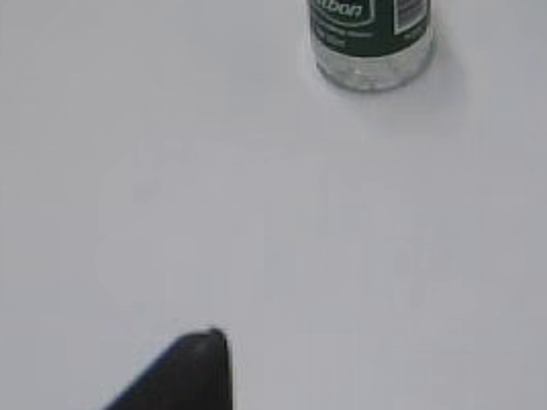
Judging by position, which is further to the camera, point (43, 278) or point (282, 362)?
point (43, 278)

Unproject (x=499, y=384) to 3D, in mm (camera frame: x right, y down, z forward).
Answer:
(85, 68, 375)

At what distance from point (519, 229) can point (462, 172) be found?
0.127 ft

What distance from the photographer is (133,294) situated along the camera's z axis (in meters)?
0.419

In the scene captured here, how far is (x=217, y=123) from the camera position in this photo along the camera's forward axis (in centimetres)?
47.1

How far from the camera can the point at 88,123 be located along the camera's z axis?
0.479 meters

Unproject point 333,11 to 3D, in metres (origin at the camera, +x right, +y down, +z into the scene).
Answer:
(0.026, -0.085, 0.435)

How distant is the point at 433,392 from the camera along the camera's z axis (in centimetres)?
37.7

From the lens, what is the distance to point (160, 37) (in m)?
0.511

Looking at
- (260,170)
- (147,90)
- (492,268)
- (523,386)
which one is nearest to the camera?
(523,386)

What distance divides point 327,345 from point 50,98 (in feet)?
0.629

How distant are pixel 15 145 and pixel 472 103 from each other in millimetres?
211

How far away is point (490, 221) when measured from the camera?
16.56 inches

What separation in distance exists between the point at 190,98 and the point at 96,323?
0.123m

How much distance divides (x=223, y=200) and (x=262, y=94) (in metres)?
0.064

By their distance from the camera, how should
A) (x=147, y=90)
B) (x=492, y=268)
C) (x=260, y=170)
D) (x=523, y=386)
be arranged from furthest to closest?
(x=147, y=90), (x=260, y=170), (x=492, y=268), (x=523, y=386)

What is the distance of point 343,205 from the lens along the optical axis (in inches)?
17.11

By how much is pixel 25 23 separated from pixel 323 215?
0.200m

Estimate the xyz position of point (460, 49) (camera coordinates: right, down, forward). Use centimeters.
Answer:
(9.2, -7.6, 48.4)

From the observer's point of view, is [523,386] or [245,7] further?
[245,7]

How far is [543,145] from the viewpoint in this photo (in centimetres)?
44.3

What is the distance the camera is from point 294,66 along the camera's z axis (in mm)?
489
